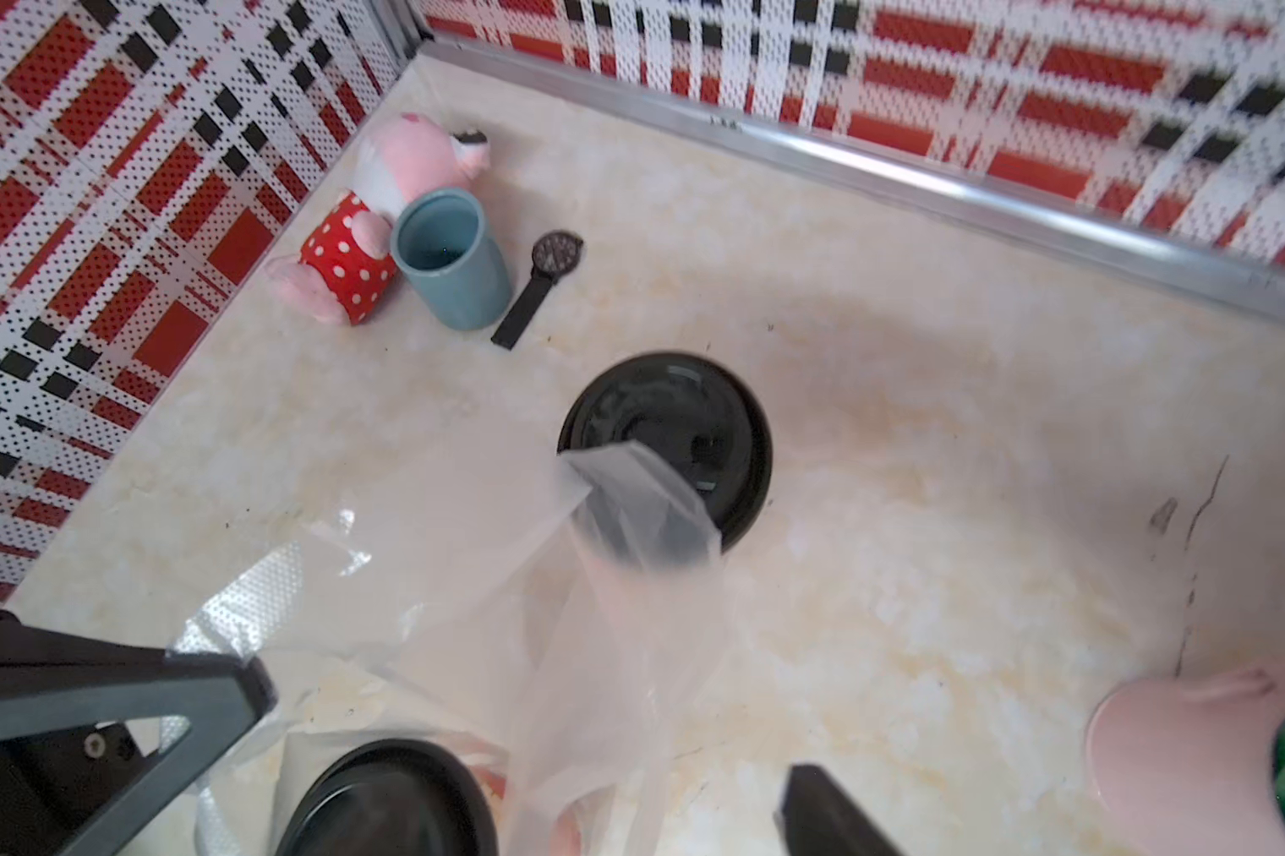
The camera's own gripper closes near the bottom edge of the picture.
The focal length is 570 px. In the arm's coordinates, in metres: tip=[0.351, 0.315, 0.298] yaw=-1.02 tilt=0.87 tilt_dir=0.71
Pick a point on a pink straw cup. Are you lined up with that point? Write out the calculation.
Pink straw cup: pixel (1180, 792)
Spot straight below the gripper: (677, 773)
Offset right in the picture ~ 0.227 m
Offset up in the picture ~ -0.002 m
Picture right, in the arm's axes = (cos(yaw), sin(yaw)) = (cos(-1.02), sin(-1.02)) = (0.523, -0.852)
Picture up, in the arm's axes = (-sin(yaw), cos(yaw)) = (0.852, 0.523)
Move = offset right * picture right + offset up * picture up = 0.227 * (0.523, -0.852) + (-0.002) * (0.852, 0.523) = (0.117, -0.194) m
Target = tip + move = (0.351, 0.315) + (0.117, -0.194) = (0.468, 0.121) m
Distance to move = sqrt(0.117**2 + (-0.194)**2) = 0.227 m
Lined up (within 0.02 m)? 0.227 >= 0.02, so no
